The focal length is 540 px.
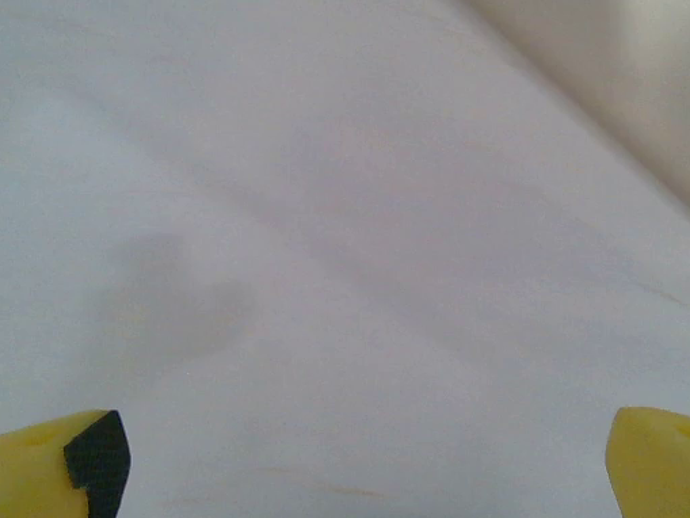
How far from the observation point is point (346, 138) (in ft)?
1.00

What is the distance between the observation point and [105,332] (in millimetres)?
265

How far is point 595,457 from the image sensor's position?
36.7 cm

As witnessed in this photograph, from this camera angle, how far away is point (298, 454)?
29.8 cm

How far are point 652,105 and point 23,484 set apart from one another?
1.235 ft

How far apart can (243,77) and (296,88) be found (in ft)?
0.10

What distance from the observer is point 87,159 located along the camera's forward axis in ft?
0.86

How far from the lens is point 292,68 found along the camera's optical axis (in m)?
0.29

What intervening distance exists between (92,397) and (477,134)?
26.4 cm

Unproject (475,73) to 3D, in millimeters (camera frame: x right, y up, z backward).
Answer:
(83, 118, -334)

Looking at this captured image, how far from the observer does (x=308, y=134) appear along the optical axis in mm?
298

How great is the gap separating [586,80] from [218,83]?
0.775 ft

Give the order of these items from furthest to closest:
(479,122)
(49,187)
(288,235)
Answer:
1. (479,122)
2. (288,235)
3. (49,187)

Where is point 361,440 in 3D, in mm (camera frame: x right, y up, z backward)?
(10, -104, -310)

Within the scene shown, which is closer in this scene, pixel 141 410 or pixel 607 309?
pixel 141 410

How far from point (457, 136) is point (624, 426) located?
0.26 m

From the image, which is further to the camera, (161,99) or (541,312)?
(541,312)

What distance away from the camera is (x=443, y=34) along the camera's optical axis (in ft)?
1.07

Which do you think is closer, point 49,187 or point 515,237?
point 49,187

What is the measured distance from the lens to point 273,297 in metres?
0.29

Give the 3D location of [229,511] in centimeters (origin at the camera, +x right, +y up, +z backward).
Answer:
(-6.0, -13.3, -28.6)

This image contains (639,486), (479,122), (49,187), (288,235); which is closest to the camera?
(639,486)

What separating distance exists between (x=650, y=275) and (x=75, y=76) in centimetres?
39.1
